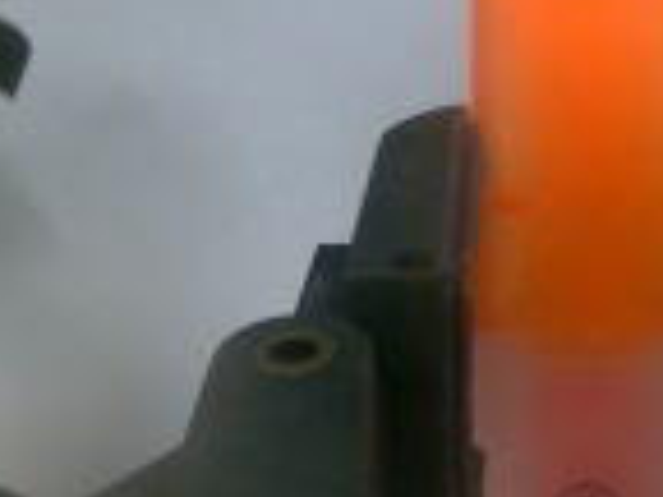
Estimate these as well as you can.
Operator: Distance of the orange highlighter at (587, 273) from the lens?
Robot: Its depth is about 0.080 m.
Operator: Distance of pixel (39, 444) from the lens?
Robot: Its depth is about 0.292 m.
Operator: Distance of pixel (333, 85) from the lens?
Robot: Its depth is about 0.404 m.
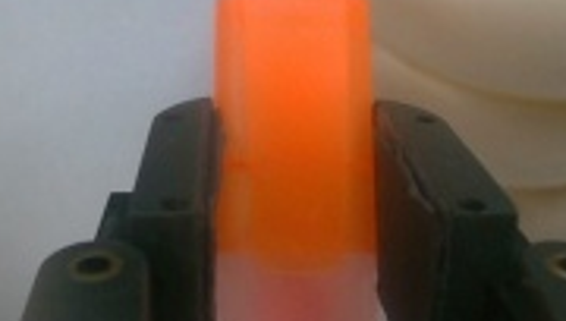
Operator: Distance of the highlighter at (290, 102) from the lens?
Robot: Its depth is about 0.085 m.
Operator: Distance of pixel (554, 165) from the lens?
Robot: Its depth is about 0.161 m.
Operator: Distance of pixel (187, 256) from the lens?
Robot: Its depth is about 0.071 m.
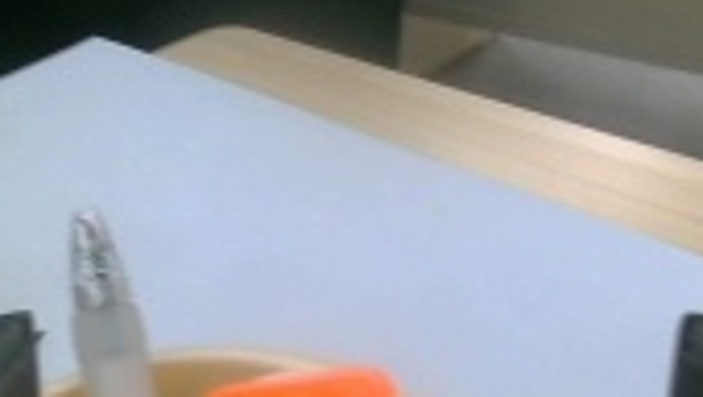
Operator: Distance of pixel (601, 275) from the lens?
Robot: Its depth is about 0.324 m.
Operator: Distance of pixel (527, 163) from the lens?
Robot: Its depth is about 0.439 m.
Operator: Distance of pixel (643, 196) from the lens?
Robot: Its depth is about 0.408 m.
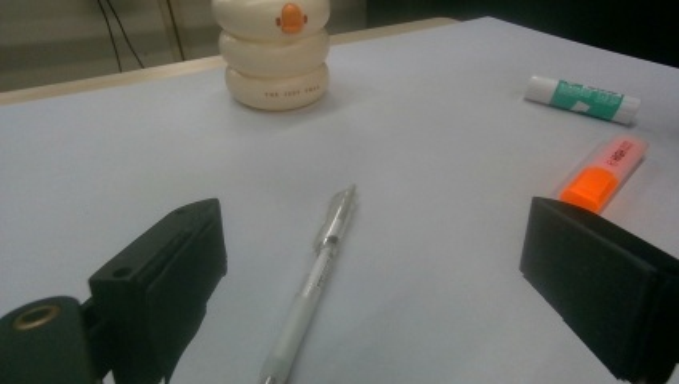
Operator: Distance of pixel (93, 84) from the lens?
Robot: Its depth is about 0.419 m.
Operator: Distance of the holder at (273, 52) from the lens?
Robot: Its depth is about 0.292 m.
Operator: Distance of the pen at (317, 277) from the lens?
Robot: Its depth is about 0.187 m.
